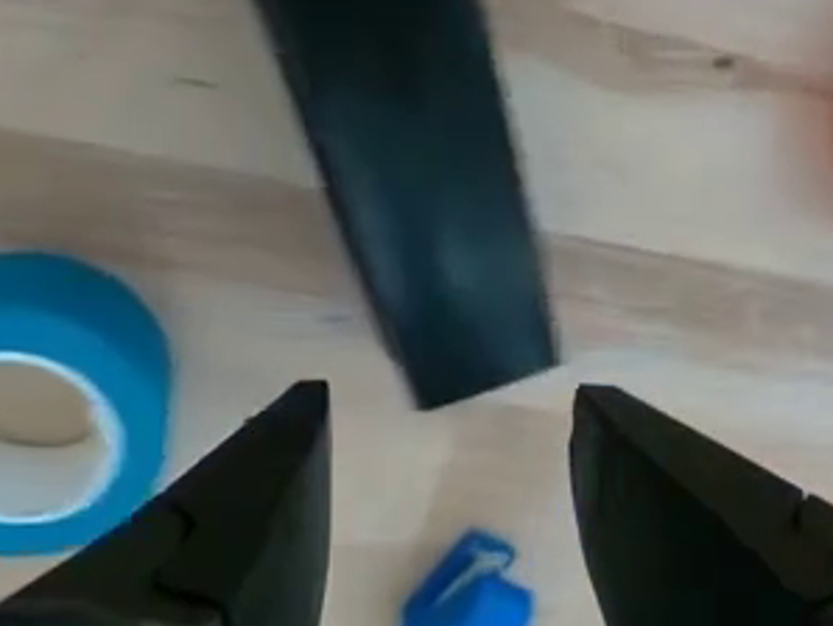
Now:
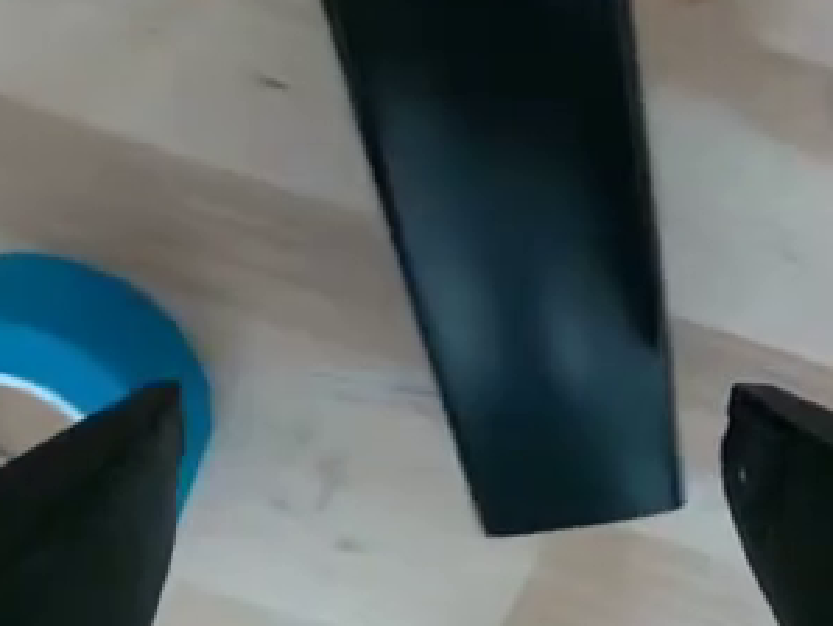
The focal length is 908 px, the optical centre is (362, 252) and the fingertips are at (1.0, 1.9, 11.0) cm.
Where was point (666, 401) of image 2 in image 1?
[539, 295]
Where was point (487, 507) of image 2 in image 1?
[417, 380]
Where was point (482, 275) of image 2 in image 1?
[396, 220]
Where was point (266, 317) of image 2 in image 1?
[209, 275]
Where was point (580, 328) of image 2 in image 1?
[470, 251]
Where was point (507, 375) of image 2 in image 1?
[413, 298]
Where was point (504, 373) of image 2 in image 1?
[410, 296]
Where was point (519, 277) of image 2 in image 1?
[423, 219]
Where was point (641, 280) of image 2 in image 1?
[514, 206]
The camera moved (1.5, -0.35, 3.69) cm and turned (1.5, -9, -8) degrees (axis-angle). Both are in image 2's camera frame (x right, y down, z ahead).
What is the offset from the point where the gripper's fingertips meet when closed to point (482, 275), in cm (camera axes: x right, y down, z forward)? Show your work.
In image 1: (396, 220)
Lens distortion: small
With the camera's turn undone = (396, 220) rotated by (-1.5, 9, 8) degrees = (543, 259)
Parallax in x = 543 − 482 = 61 px
Pixels from centre = 543 − 362 = 181 px
Depth = (focal length × move right − pixels from centre × move ahead) ÷ parallax = (908 × 1.5 − 181 × 3.69) ÷ 61 = (1362 − 667.89) ÷ 61 = 694.11 ÷ 61 = 11.4 cm
Right of the camera = (x − centre x) × depth ÷ focal length = (482 − 362) × 11.4 ÷ 908 = 1.5 cm
Down from the camera = (y − centre y) × depth ÷ focal length = (275 − 252) × 11.4 ÷ 908 = 0.3 cm
From the fingertips = (right, down, depth) − fingertips = (1.5, 0.3, 11.4) − (1.0, 1.9, 11.0) = (0.5, -1.6, 0.4) cm
If I closed now, would that point be between the fingertips? maybe
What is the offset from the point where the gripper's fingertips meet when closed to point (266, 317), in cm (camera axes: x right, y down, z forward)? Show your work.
In image 1: (209, 275)
Lens distortion: small
With the camera's turn undone = (209, 275) rotated by (-1.5, 9, 8) degrees = (349, 287)
Parallax in x = 349 − 266 = 83 px
Pixels from centre = 349 − 362 = -13 px
Depth = (focal length × move right − pixels from centre × move ahead) ÷ parallax = (908 × 1.5 − (-13) × 3.69) ÷ 83 = (1362 − (-47.97)) ÷ 83 = 1409.97 ÷ 83 = 17.0 cm
Right of the camera = (x − centre x) × depth ÷ focal length = (266 − 362) × 17.0 ÷ 908 = -1.8 cm
Down from the camera = (y − centre y) × depth ÷ focal length = (317 − 252) × 17.0 ÷ 908 = 1.2 cm
From the fingertips = (right, down, depth) − fingertips = (-1.8, 1.2, 17.0) − (1.0, 1.9, 11.0) = (-2.8, -0.7, 6.0) cm
If I closed now, would that point be between the fingertips? no
